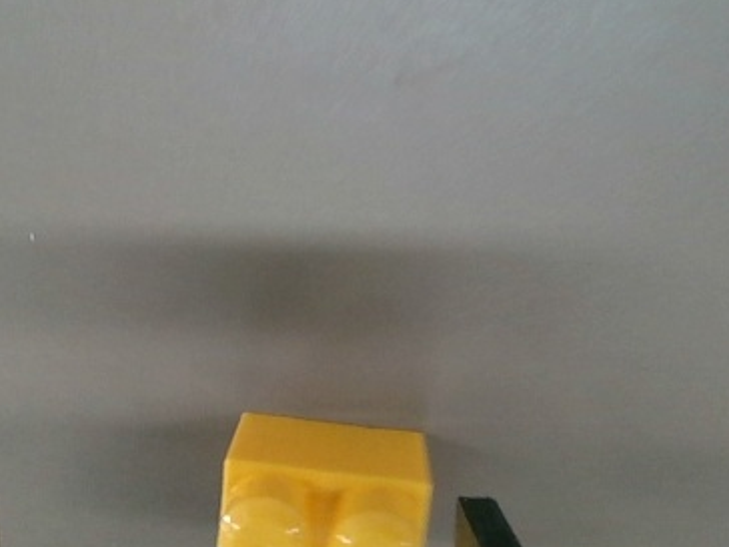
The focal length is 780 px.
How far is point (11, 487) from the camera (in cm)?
27.7
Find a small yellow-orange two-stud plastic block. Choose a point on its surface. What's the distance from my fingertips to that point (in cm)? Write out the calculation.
Where the fingertips would meet: at (229, 514), depth ≈ 16.4 cm
Small yellow-orange two-stud plastic block: at (337, 493), depth ≈ 22.7 cm
Forward = object depth - fingertip depth = 22.7 - 16.4 = 6.3 cm
Right of the fingertips ≈ 2.8 cm
Down from the fingertips ≈ 1.8 cm
Total distance = √(forward² + right² + down²) = √(6.3² + 2.8² + 1.8²) = 7.1 cm
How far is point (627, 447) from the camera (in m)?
0.254
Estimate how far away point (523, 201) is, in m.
0.245
